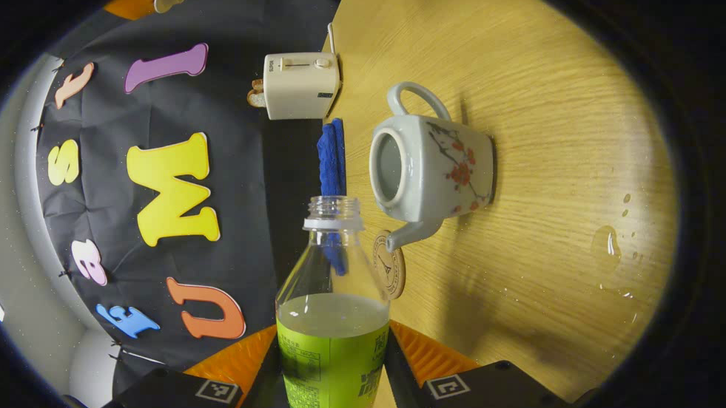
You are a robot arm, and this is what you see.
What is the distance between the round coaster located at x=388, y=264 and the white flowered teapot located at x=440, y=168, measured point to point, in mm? Roughly 174 millimetres in a straight line.
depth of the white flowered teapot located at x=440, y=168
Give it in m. Roughly 0.094 metres.
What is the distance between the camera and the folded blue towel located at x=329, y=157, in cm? It's 42.7 centimetres away.
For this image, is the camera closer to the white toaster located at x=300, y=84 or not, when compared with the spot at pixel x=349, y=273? nope
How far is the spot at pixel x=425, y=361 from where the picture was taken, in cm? Maybe 7.6 centimetres.
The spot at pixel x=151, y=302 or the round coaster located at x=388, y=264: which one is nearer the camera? That would be the round coaster located at x=388, y=264.
